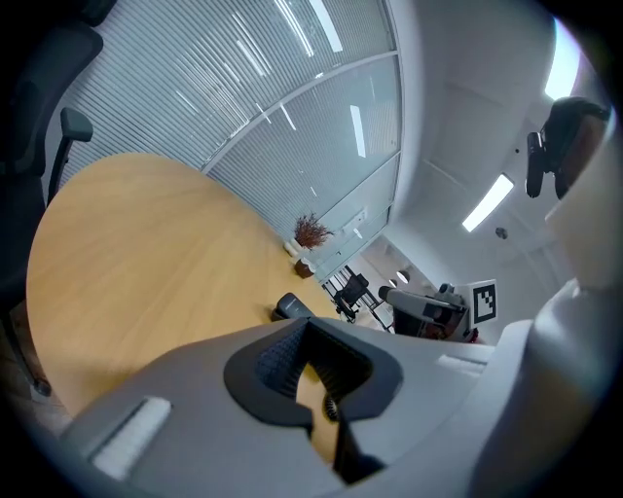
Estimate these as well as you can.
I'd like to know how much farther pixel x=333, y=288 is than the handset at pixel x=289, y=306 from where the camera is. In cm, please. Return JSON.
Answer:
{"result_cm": 322.6}
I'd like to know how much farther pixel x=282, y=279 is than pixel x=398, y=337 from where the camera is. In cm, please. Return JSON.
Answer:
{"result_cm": 42.0}
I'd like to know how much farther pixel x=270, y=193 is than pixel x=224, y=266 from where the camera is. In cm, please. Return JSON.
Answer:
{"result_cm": 72.9}
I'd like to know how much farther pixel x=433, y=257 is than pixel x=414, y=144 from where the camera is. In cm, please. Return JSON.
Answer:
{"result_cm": 123.5}
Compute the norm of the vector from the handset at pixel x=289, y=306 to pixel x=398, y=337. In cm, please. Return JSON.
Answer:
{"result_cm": 24.3}
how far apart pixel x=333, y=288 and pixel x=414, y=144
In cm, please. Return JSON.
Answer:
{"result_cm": 322.5}
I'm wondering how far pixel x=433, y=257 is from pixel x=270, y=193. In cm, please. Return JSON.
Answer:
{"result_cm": 351.7}
